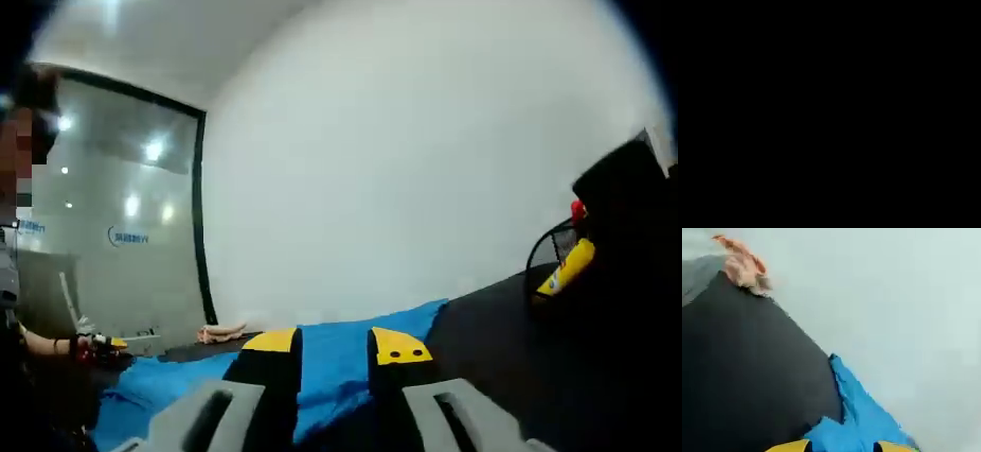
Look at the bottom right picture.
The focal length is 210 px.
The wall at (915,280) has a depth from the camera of 67.8cm.
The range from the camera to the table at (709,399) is 11.6cm.
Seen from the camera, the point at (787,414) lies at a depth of 19.3cm.
